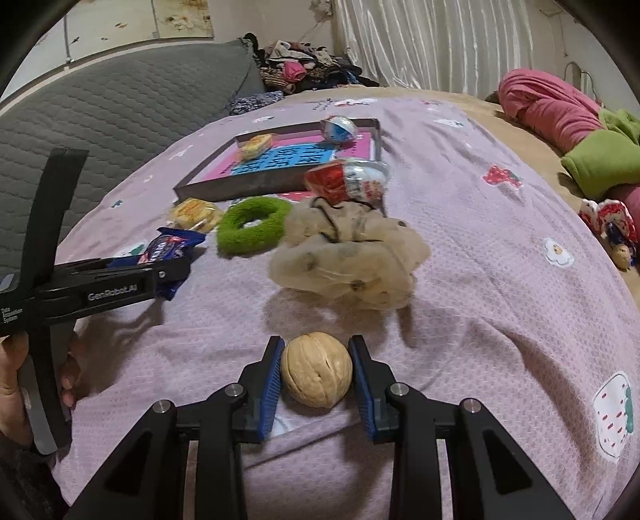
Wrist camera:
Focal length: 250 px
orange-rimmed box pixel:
Can't see any orange-rimmed box
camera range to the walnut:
0.093 m
